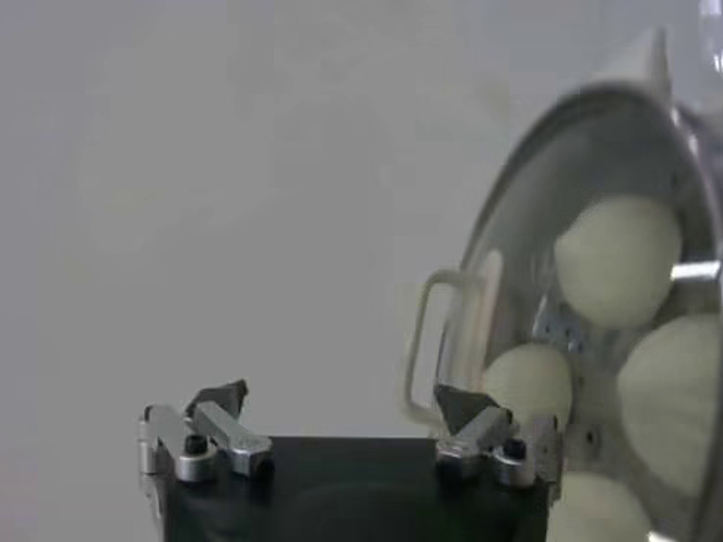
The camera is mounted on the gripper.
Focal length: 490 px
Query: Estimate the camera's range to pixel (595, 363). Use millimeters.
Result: Pixel (595, 363) sits about 319 millimetres away.
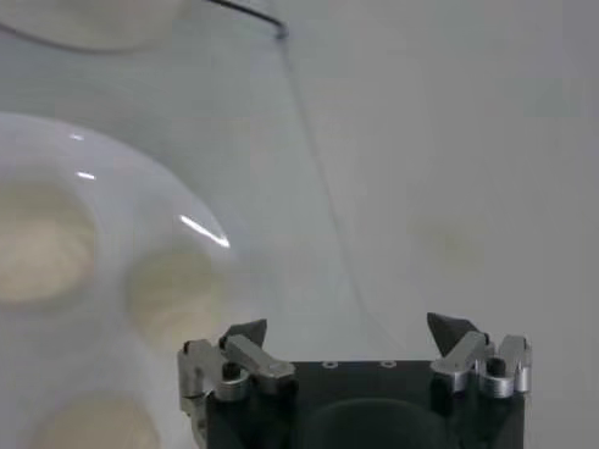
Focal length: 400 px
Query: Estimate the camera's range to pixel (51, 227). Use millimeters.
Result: Pixel (51, 227) sits about 296 millimetres away.
